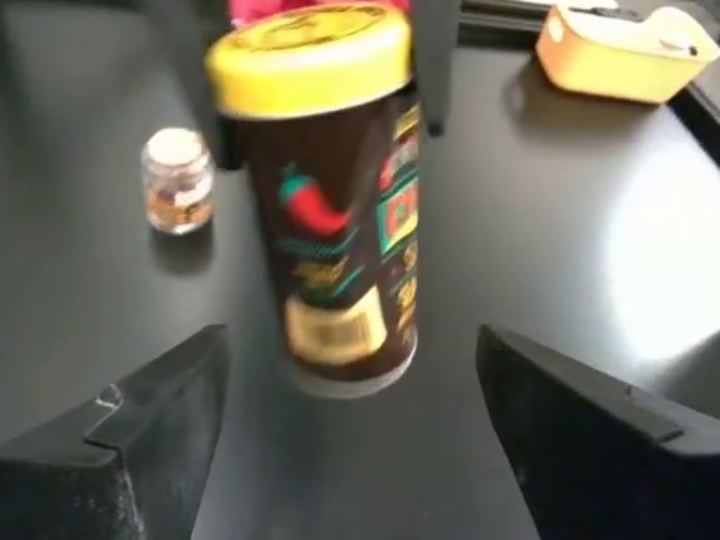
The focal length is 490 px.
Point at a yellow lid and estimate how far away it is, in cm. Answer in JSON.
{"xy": [315, 60], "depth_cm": 9.8}
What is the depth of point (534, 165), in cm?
42.0
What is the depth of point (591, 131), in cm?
46.8
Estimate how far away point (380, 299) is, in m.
0.142
